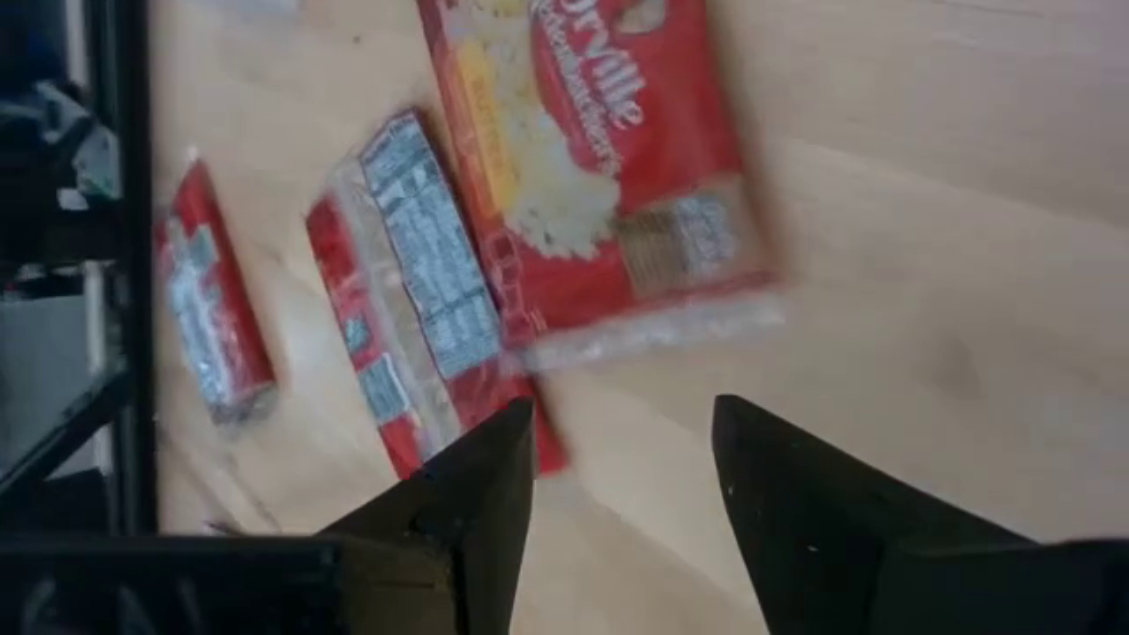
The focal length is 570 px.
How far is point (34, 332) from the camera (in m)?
3.869
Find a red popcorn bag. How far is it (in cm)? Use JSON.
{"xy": [198, 267], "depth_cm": 38.4}
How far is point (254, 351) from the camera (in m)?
0.361
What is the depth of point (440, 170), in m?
0.229
